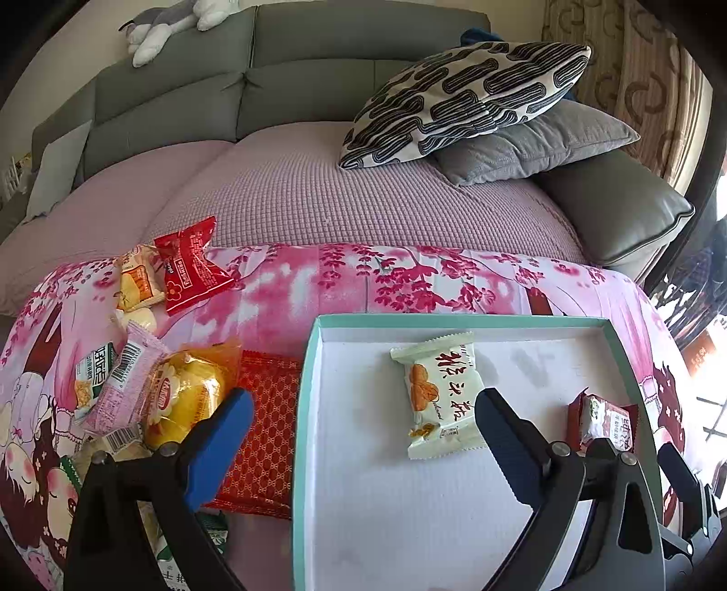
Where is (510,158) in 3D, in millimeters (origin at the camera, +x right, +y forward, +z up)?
(226, 336, 236)

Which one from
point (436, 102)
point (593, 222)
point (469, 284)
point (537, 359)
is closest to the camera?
point (537, 359)

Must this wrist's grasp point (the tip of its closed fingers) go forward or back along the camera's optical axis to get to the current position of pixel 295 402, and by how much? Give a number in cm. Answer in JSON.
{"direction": "forward", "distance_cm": 4.6}

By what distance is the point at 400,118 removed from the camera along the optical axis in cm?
32.5

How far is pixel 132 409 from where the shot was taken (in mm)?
137

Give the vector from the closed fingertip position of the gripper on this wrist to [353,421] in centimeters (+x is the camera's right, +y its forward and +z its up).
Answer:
(-0.6, 4.5, -3.7)

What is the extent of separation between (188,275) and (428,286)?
22.0 centimetres

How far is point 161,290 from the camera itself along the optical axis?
220 mm

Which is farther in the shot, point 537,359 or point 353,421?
point 537,359

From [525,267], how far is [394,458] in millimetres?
249

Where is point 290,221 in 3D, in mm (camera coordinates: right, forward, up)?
(-88, 322, 112)

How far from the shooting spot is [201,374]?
15.1 centimetres

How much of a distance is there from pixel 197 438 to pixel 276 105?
2.775ft

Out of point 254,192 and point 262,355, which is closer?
point 262,355

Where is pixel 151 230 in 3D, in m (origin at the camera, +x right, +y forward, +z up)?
(-0.342, 0.343, 0.134)

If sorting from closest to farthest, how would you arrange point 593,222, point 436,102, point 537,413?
point 537,413 → point 436,102 → point 593,222

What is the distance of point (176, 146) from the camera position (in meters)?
0.590

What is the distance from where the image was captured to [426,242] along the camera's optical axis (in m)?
0.309

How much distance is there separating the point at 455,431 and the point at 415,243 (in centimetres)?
21.4

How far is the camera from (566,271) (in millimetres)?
282

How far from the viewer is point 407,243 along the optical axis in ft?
1.011

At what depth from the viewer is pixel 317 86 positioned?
0.575 meters

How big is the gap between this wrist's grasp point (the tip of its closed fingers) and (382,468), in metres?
0.069

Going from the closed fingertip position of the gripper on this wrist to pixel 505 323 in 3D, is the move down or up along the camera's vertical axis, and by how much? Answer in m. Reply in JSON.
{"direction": "up", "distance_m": 0.027}

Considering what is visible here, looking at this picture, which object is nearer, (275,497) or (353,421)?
(275,497)

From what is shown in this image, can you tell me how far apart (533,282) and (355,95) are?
0.675 meters

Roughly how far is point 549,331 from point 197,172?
716mm
